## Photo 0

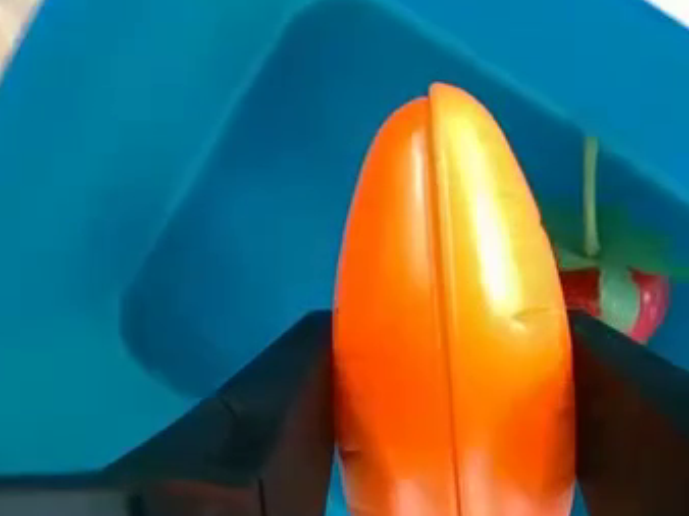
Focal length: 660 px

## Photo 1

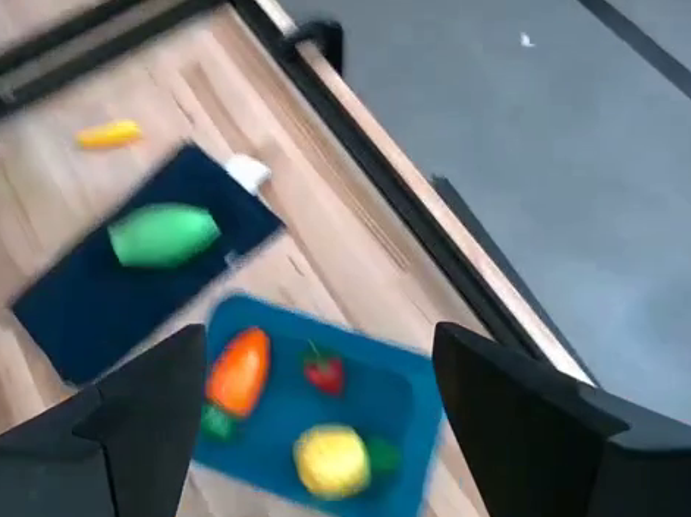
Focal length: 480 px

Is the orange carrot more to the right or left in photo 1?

left

